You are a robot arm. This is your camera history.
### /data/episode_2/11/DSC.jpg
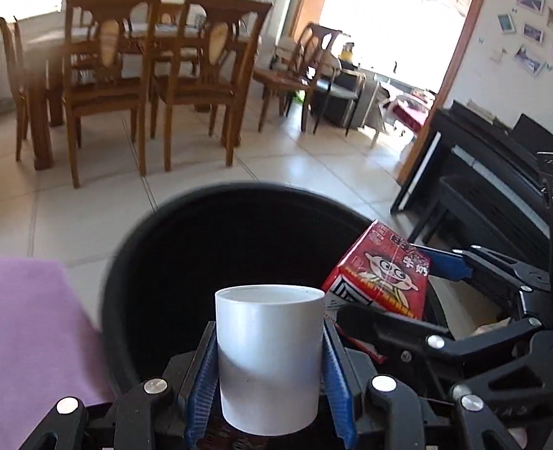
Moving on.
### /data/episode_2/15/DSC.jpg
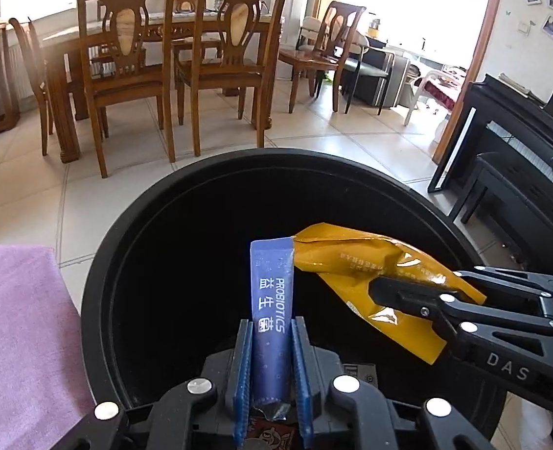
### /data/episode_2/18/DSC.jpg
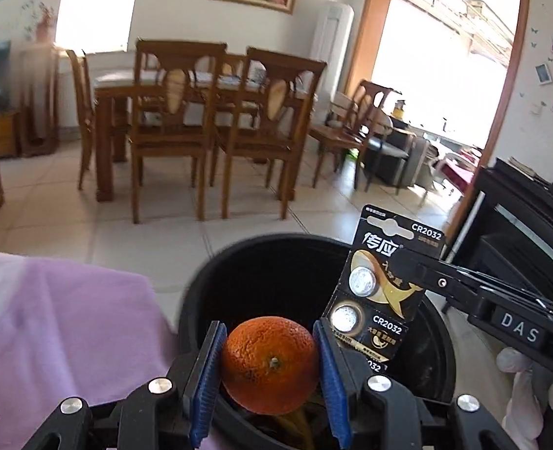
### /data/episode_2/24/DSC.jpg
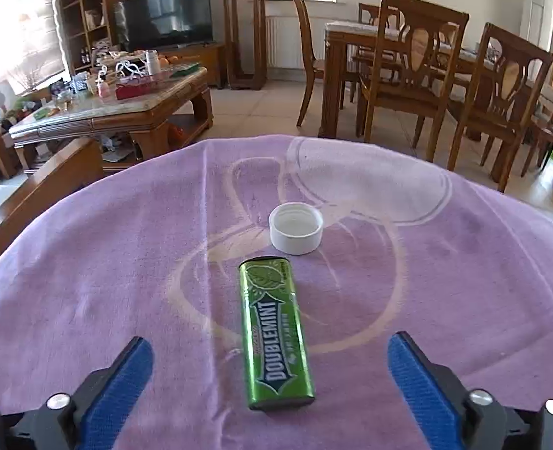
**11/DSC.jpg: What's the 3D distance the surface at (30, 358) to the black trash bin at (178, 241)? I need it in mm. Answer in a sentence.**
The surface at (30, 358) and the black trash bin at (178, 241) are 153 mm apart.

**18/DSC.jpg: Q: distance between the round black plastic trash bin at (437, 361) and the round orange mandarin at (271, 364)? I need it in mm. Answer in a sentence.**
The segment joining the round black plastic trash bin at (437, 361) and the round orange mandarin at (271, 364) has a length of 253 mm.

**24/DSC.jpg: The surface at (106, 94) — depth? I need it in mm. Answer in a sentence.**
The surface at (106, 94) is at a depth of 1543 mm.

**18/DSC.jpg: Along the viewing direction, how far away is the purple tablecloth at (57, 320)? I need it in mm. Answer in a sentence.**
The range from the camera to the purple tablecloth at (57, 320) is 188 mm.

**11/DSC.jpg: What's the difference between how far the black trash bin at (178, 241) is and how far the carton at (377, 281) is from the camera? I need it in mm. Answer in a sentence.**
From the viewpoint, the black trash bin at (178, 241) is farther than the carton at (377, 281) by approximately 105 mm.

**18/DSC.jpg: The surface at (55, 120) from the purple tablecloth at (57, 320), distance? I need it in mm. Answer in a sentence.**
The direct distance between the surface at (55, 120) and the purple tablecloth at (57, 320) works out to 3107 mm.

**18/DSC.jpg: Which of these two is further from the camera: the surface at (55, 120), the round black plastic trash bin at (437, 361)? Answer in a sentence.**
Between the surface at (55, 120) and the round black plastic trash bin at (437, 361), the more distant from the lens is the surface at (55, 120).

